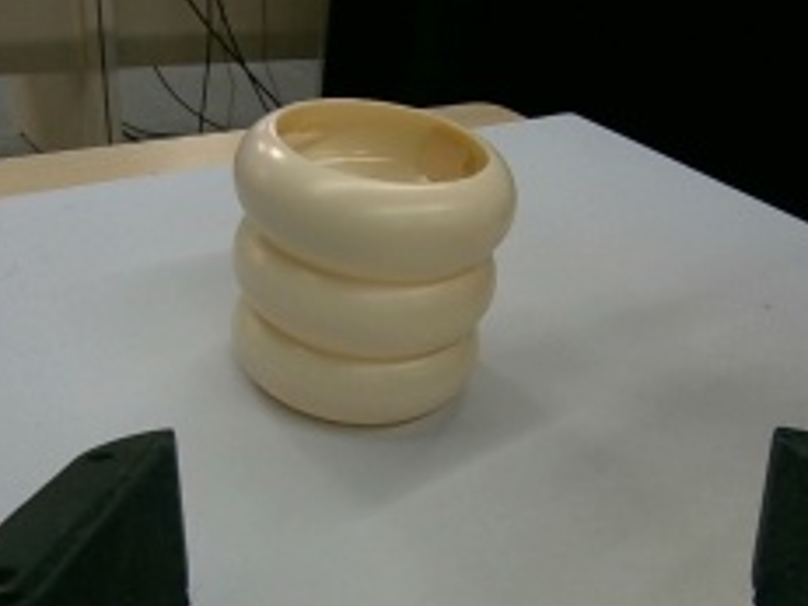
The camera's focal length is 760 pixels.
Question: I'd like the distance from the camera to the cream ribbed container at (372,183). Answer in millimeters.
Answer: 250

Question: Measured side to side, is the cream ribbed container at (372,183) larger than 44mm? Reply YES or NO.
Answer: YES

